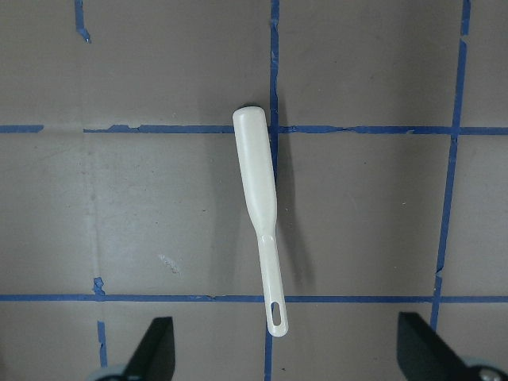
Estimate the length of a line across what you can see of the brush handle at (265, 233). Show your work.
Real size ≈ 27.9 cm
Edge pixels: (247, 107), (280, 335)
Apparent size = √((280 − 247)² + (335 − 107)²) = 230 px
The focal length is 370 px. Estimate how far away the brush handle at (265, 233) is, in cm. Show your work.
Depth = focal length × real size ÷ apparent size = 370 × 27.9 ÷ 230 = 44.9 cm
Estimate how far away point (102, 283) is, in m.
0.52
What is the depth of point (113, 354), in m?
0.54
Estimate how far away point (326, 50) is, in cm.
46.3
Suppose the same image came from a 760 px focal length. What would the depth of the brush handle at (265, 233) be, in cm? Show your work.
Depth = focal length × real size ÷ apparent size = 760 × 27.9 ÷ 230 = 92.2 cm
